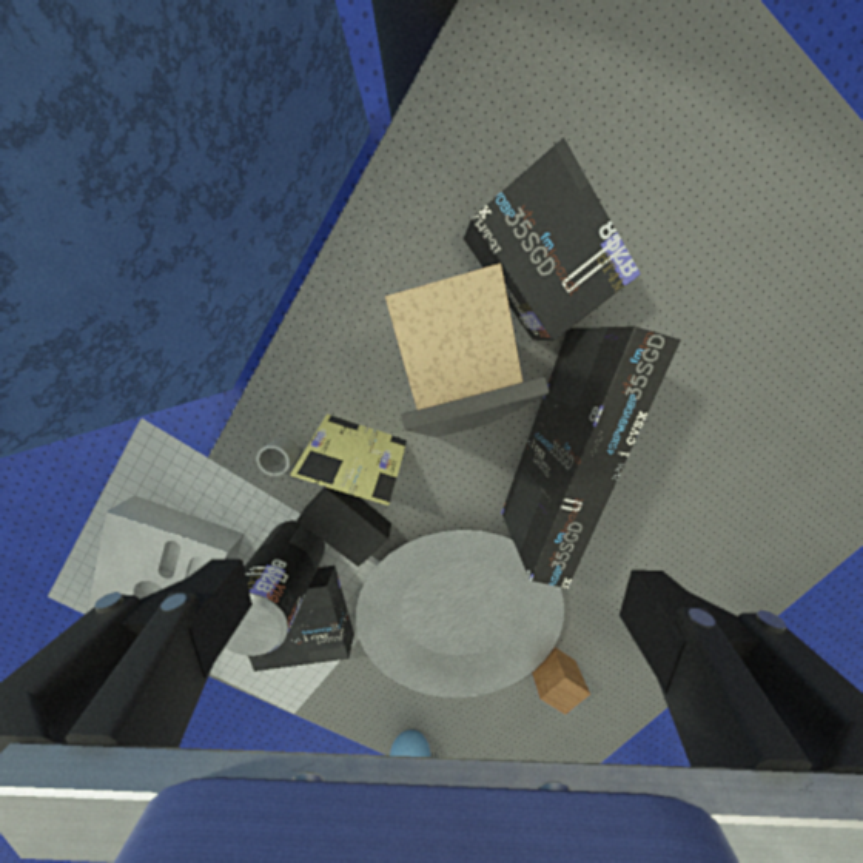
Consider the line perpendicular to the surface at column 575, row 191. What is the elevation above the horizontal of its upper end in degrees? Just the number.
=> 90
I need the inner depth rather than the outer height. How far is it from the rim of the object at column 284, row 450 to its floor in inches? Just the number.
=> 1.0
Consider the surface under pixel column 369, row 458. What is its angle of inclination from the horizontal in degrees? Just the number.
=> 65
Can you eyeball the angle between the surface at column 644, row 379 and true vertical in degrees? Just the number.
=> 90
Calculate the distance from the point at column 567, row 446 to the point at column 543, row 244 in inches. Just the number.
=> 6.3
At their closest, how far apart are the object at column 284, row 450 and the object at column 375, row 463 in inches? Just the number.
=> 0.8
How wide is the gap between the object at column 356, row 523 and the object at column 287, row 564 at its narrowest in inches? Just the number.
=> 0.5
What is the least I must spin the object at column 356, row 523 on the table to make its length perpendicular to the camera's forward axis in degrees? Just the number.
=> 44
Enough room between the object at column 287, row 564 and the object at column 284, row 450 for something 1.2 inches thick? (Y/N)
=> Y
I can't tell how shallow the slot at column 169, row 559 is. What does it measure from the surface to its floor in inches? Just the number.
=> 0.4
